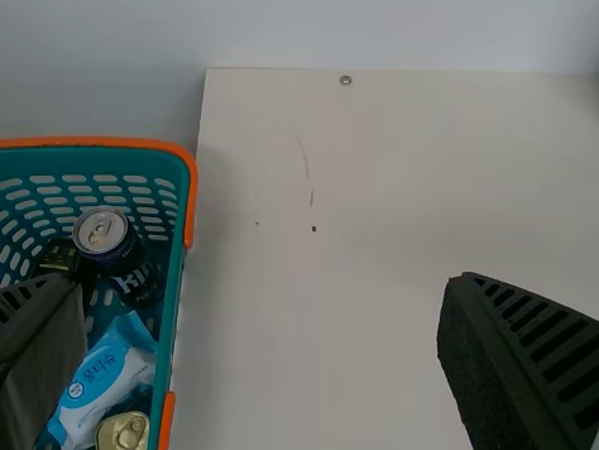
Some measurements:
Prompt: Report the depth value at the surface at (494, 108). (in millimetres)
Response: ~588mm.

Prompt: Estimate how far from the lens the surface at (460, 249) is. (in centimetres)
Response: ~49.6cm.

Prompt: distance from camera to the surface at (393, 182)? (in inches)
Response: ~21.0in.

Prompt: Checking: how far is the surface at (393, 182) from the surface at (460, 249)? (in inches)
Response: ~3.9in.

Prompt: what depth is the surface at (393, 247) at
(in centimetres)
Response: ~49.6cm.

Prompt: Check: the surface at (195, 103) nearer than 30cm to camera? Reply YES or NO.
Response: NO.

